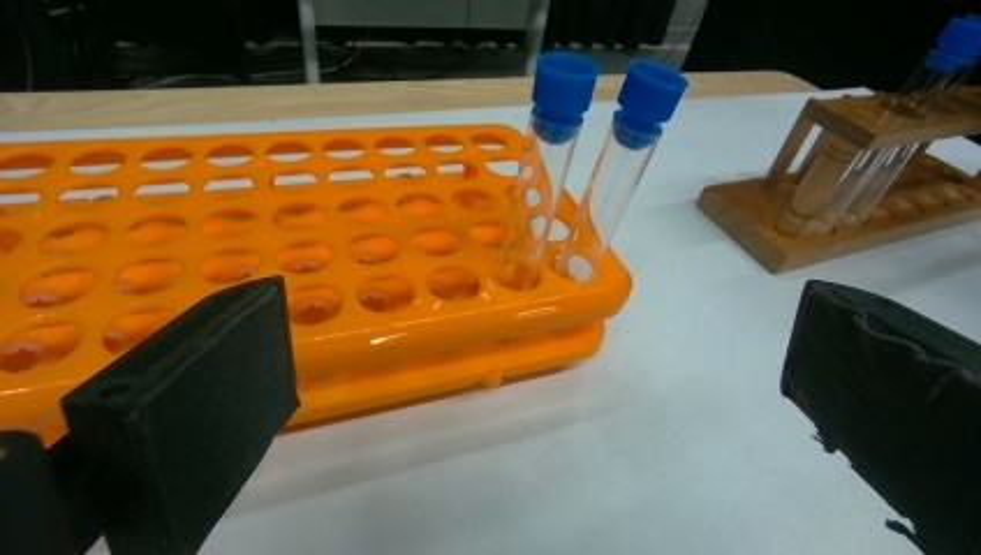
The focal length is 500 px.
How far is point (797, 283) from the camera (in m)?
0.274
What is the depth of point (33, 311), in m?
0.138
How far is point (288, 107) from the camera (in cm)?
37.8
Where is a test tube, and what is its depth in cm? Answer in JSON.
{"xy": [655, 86], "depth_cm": 12.8}
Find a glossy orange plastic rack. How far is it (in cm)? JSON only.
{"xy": [149, 220], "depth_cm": 17.2}
